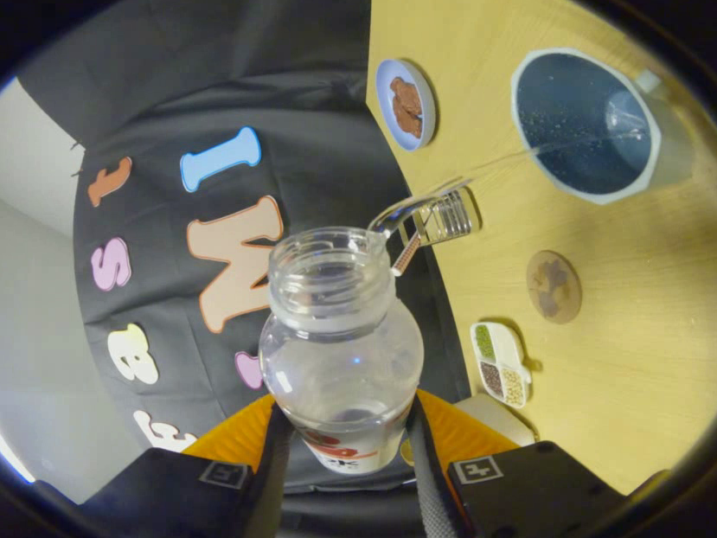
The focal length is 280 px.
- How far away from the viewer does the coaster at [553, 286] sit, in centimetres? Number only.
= 24.7
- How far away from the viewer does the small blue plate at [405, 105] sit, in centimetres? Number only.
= 41.9
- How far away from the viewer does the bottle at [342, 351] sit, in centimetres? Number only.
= 8.7
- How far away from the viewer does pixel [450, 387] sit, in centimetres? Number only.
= 67.4
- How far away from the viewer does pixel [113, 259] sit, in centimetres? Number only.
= 74.8
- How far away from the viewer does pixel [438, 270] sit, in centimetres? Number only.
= 71.7
